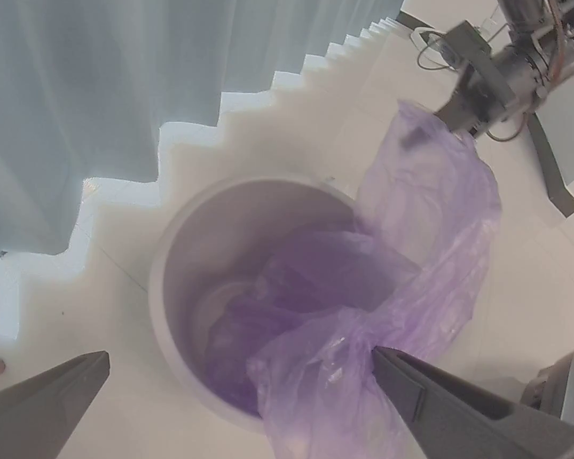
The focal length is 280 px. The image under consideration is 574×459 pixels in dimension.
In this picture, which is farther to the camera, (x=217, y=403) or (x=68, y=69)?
(x=68, y=69)

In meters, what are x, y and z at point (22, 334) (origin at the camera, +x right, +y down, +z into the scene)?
(-0.415, 0.179, 0.305)

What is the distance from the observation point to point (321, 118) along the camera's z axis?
0.786 meters

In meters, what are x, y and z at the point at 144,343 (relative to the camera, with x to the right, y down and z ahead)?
(-0.218, 0.184, 0.381)

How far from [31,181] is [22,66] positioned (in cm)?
14.0

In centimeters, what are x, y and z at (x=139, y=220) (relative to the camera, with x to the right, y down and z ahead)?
(-27.5, -1.6, 47.1)

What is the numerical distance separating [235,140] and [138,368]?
54.9 cm

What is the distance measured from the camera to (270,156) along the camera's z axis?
671mm

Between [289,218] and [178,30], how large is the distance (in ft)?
1.251

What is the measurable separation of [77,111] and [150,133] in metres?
0.121

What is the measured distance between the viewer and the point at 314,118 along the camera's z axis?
0.778 metres

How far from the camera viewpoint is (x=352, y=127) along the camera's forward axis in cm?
79.3

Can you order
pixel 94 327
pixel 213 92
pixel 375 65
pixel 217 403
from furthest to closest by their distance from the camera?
pixel 375 65, pixel 213 92, pixel 94 327, pixel 217 403

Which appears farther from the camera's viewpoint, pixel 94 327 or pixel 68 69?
pixel 94 327

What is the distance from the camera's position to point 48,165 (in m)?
0.282

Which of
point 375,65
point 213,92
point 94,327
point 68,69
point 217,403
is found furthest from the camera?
point 375,65

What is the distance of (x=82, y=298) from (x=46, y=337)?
90mm

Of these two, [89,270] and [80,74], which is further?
[89,270]

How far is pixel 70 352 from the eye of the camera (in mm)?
331

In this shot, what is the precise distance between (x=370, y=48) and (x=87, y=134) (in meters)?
1.285

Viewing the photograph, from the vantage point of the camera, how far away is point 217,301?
0.421 m

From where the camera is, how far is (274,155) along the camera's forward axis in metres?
0.676

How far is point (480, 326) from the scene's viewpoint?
570 millimetres
